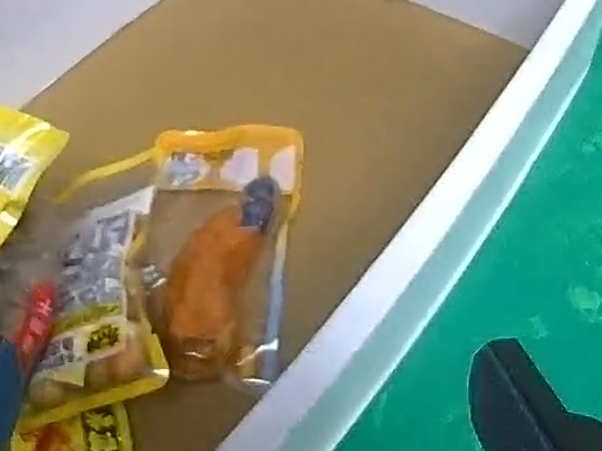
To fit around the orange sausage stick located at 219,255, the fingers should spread 3.9 cm.
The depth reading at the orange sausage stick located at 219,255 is 36.3 cm.
